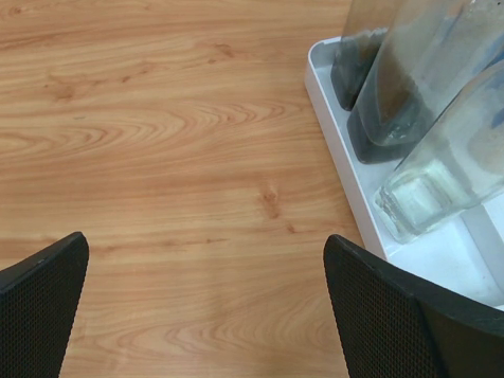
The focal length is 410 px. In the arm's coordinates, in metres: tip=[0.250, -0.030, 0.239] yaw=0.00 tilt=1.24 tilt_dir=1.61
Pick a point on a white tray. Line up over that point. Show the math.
White tray: at (482, 255)
Where the gripper would land: (237, 309)
Gap right in the picture ~ 0.212 m
Gap up in the picture ~ 0.043 m
Picture right, in the arm's axes = (cos(yaw), sin(yaw)) = (cos(0.00), sin(0.00)) = (1.000, 0.000)
Picture up, in the arm's axes = (-sin(yaw), cos(yaw)) = (0.000, 1.000)
Move = gap right * picture right + gap up * picture up = 0.212 * (1.000, 0.000) + 0.043 * (0.000, 1.000) = (0.212, 0.043) m
New position = tip + move = (0.250, -0.030) + (0.212, 0.043) = (0.462, 0.013) m
Distance to move = sqrt(0.212**2 + 0.043**2) = 0.216 m
Lined up to begin with (within 0.02 m)? 0.216 >= 0.02, so no
